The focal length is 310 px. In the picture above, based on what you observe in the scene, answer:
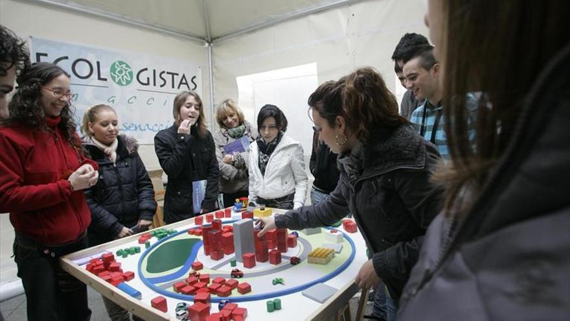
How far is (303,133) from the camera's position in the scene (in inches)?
128

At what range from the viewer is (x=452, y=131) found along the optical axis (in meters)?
0.38

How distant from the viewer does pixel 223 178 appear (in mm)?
2480

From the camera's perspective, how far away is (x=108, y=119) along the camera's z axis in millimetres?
1859

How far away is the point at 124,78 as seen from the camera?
3068mm

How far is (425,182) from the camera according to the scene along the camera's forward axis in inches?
35.1

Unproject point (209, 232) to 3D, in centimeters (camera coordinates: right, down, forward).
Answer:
(-32, 31, 134)

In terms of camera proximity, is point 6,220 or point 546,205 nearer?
point 546,205

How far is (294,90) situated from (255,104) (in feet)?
1.77

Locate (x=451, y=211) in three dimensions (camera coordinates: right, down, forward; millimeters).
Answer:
(212, 65, 399)

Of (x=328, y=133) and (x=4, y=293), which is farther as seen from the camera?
(x=4, y=293)

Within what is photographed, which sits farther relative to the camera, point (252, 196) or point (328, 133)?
point (252, 196)

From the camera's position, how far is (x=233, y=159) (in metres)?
2.47

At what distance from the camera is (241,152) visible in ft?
8.11

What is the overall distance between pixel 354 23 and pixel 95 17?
236cm

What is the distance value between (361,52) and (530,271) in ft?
9.10

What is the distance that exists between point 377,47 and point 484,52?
2612 mm

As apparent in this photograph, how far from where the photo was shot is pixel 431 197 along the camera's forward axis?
88cm

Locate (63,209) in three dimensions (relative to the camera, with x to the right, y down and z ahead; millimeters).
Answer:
(-969, 212, 1364)

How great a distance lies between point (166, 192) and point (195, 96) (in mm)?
682

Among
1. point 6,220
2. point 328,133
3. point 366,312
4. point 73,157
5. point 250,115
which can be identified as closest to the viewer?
point 328,133

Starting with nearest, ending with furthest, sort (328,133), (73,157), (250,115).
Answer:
1. (328,133)
2. (73,157)
3. (250,115)

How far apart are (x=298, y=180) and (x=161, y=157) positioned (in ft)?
3.08
